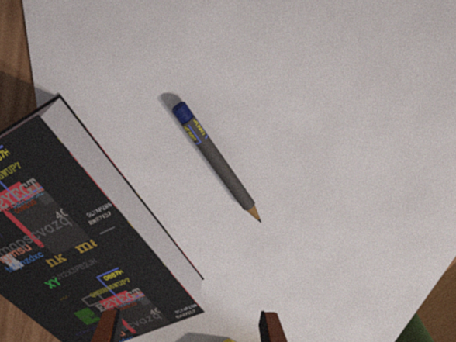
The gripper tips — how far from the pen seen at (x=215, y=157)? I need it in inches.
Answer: 5
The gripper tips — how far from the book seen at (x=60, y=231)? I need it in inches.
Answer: 5
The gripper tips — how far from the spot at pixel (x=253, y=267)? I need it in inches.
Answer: 7
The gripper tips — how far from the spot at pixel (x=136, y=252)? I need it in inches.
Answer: 4
